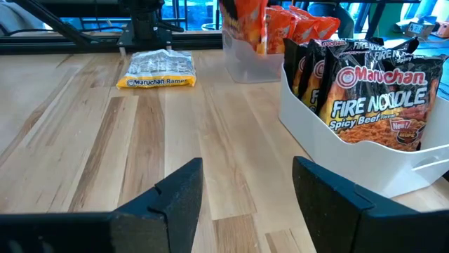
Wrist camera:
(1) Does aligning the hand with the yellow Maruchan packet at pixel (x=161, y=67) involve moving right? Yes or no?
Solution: no
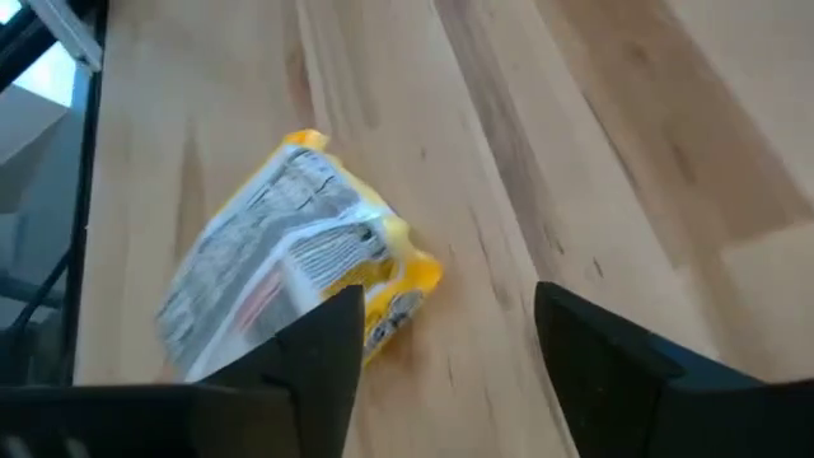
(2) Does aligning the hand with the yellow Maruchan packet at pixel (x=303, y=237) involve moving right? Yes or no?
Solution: no
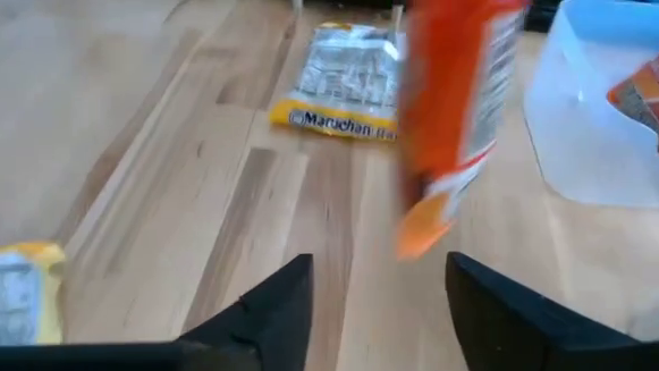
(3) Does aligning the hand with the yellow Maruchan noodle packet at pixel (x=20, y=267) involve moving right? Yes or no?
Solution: no
